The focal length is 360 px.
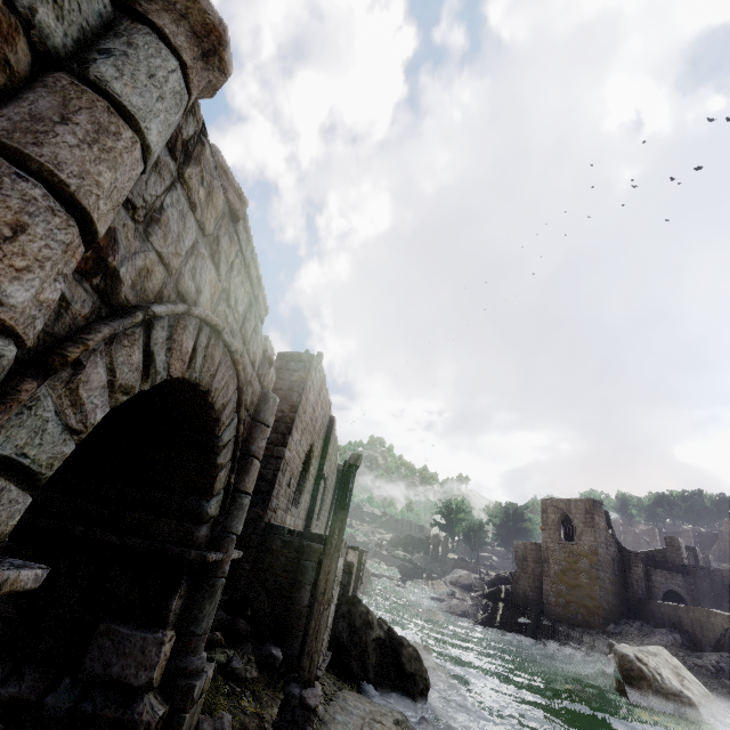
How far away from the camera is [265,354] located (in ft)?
22.0

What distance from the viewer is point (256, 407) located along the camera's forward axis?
688 cm

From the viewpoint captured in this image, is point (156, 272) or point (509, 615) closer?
point (156, 272)

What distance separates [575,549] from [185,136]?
149 feet

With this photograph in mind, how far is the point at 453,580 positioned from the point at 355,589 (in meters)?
29.0

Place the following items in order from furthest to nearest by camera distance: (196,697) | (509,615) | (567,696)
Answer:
1. (509,615)
2. (567,696)
3. (196,697)

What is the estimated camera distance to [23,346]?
5.36 ft

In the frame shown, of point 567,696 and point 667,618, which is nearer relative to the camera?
point 567,696

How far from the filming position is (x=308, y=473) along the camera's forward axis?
17.7 meters

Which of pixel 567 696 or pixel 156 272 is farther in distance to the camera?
pixel 567 696

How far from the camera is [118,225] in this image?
242 centimetres

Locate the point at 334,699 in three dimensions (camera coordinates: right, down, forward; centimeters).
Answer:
(-82, 910, 992)

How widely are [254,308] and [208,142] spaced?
2564 millimetres

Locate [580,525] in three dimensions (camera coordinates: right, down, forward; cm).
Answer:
(2189, 1631, 3716)

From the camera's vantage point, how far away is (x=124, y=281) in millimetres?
2605

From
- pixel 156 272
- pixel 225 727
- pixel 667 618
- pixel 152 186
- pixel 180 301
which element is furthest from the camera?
pixel 667 618

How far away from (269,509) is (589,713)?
67.0 ft

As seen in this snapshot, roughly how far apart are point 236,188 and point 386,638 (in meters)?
14.8

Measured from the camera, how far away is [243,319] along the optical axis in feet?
17.0

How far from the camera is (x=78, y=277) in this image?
220cm

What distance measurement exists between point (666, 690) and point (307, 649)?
23.4 m

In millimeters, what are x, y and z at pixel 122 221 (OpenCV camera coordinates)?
(-1632, -964, 2457)

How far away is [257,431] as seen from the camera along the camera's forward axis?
6.74m
